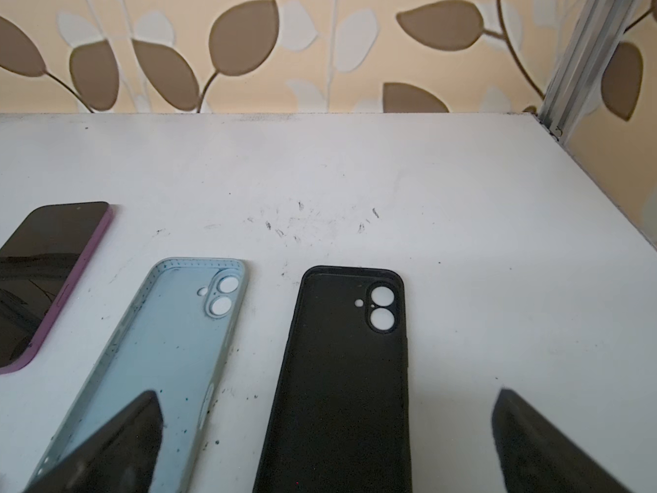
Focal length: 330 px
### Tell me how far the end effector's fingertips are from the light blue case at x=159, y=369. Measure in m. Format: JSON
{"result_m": 0.153}

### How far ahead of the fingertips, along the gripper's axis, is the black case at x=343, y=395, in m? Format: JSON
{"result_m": 0.066}

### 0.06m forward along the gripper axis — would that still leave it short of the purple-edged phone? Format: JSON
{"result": true}

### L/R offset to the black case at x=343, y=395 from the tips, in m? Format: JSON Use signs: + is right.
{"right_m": 0.011}

